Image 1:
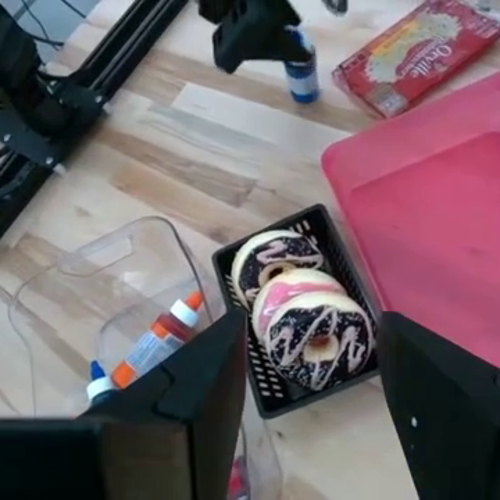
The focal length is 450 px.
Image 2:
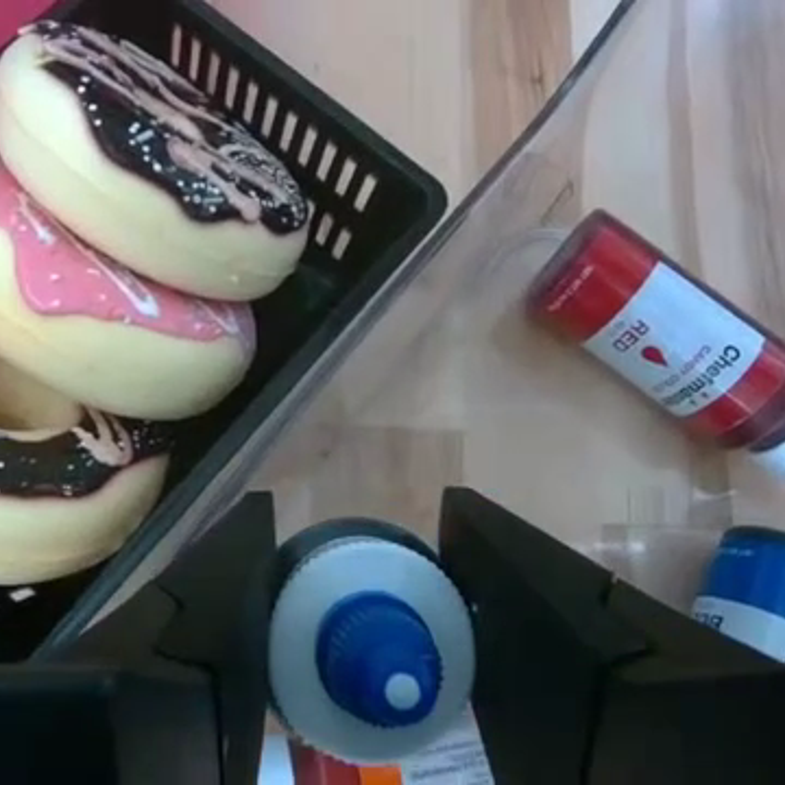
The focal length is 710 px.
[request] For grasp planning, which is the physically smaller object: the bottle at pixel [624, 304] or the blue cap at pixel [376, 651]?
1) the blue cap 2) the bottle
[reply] 1) the blue cap
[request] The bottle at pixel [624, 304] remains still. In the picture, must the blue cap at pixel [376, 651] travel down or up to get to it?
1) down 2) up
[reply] 2) up
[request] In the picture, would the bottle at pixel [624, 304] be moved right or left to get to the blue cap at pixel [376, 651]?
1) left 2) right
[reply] 1) left
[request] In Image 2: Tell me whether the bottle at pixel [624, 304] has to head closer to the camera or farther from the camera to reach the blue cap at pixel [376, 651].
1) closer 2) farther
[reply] 1) closer
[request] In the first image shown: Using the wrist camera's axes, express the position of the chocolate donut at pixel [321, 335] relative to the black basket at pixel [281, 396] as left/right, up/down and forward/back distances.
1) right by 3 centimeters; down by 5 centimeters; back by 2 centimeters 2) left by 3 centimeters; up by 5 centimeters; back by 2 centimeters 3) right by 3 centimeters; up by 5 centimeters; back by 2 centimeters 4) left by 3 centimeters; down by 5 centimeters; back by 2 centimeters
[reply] 3) right by 3 centimeters; up by 5 centimeters; back by 2 centimeters
